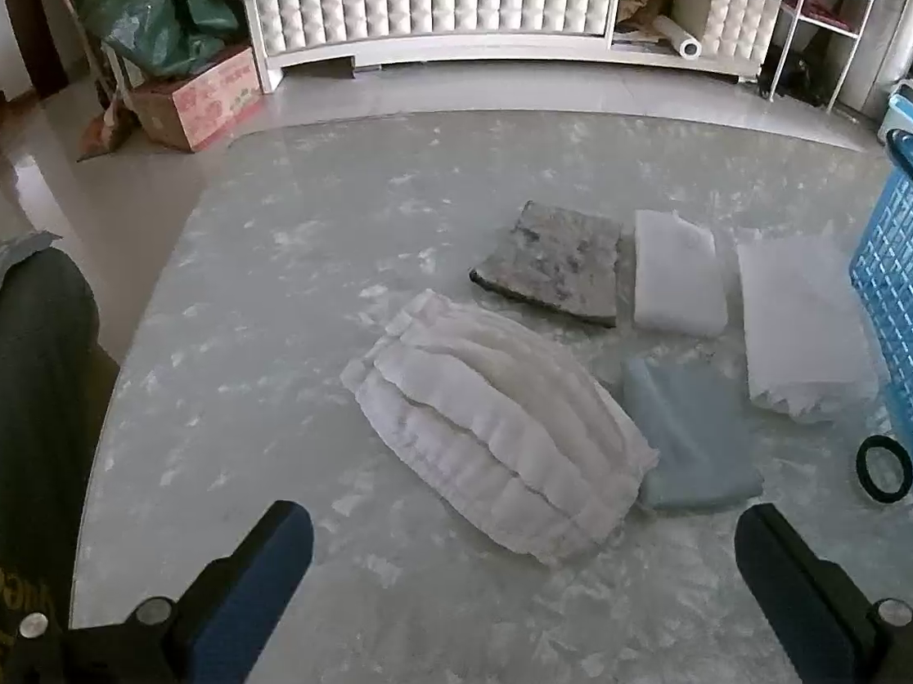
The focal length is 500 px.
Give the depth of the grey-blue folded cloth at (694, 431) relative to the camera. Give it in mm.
It's roughly 256 millimeters from the lens.

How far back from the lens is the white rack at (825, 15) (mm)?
About 1194 millimeters.

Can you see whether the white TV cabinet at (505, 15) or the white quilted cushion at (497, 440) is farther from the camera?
I'd go with the white TV cabinet.

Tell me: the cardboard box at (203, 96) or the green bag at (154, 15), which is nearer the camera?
I'd say the green bag.

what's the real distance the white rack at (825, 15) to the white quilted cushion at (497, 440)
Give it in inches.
The distance is about 74.4 inches.

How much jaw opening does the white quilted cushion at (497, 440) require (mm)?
Around 98 millimeters across.

